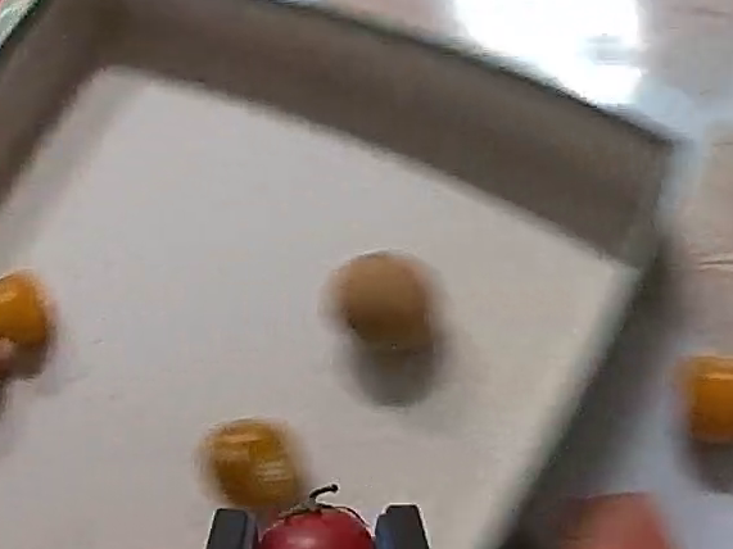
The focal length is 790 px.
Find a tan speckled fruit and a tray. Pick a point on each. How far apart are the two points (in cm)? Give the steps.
Tan speckled fruit: pixel (383, 303), depth ≈ 18.0 cm
Tray: pixel (184, 153), depth ≈ 23.6 cm
Offset in the image plane ≈ 7.4 cm
Depth offset = 23.6 - 18.0 = 5.6 cm
Straight-line distance = √(offset in the image plane² + depth offset²) = √(7.4² + 5.6²) = 9.3 cm
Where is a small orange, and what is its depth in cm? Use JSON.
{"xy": [725, 390], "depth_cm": 15.4}
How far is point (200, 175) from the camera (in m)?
0.232
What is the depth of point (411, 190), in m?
0.209
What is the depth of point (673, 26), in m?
0.201
